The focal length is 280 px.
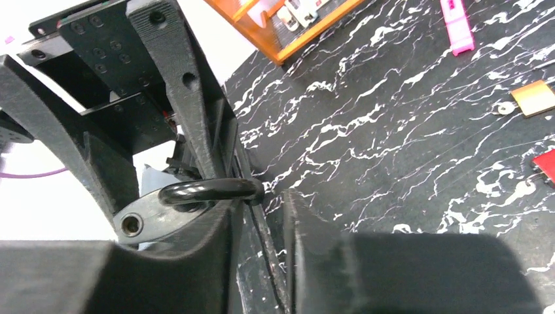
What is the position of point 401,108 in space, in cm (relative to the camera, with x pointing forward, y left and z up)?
(43.5, -19.0, 7.8)

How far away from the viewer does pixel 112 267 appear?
0.116 feet

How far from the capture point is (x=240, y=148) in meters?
0.641

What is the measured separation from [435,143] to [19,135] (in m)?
0.582

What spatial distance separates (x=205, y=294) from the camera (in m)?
0.067

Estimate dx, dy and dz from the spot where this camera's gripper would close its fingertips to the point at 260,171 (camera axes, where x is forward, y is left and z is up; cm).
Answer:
(43.3, 2.7, -0.5)

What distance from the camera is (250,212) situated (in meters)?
0.565

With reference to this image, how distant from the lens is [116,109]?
0.184 metres

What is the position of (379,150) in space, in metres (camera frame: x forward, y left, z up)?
(0.435, -0.155, 0.014)

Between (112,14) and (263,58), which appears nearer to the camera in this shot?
(112,14)

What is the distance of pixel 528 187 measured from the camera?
1.017 ft

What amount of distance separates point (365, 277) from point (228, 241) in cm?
7.4

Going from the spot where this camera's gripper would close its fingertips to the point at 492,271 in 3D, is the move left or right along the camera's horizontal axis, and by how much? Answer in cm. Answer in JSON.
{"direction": "right", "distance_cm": 3.1}

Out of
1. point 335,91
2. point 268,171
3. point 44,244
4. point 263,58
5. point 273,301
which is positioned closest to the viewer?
point 44,244

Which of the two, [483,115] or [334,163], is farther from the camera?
[334,163]

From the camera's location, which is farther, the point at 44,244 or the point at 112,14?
the point at 112,14

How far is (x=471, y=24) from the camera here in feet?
1.340

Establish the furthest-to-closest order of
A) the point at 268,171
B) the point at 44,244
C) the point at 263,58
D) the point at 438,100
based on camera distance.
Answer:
the point at 263,58, the point at 268,171, the point at 438,100, the point at 44,244

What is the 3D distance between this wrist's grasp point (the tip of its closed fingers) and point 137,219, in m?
0.071

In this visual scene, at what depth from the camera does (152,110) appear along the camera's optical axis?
0.193m

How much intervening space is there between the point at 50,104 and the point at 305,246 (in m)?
0.162

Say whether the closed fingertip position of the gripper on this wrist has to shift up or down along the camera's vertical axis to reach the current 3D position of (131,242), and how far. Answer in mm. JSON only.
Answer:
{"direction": "down", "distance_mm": 26}

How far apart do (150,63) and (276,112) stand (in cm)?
45.0

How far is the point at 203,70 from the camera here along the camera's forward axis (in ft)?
0.561

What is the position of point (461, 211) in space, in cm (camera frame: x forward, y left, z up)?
(34.2, -22.3, -6.3)

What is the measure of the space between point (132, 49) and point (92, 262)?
15.8 cm

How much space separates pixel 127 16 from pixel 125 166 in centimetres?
10.0
